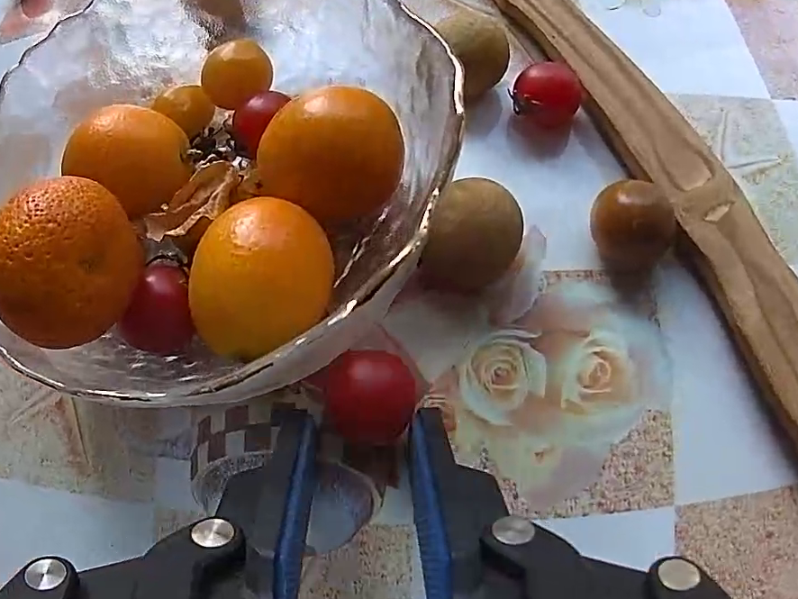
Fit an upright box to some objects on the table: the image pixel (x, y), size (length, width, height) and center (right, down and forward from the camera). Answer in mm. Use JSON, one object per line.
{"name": "brown kiwi fruit", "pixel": [632, 223], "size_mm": [21, 17, 18], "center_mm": [60, -18, 133]}

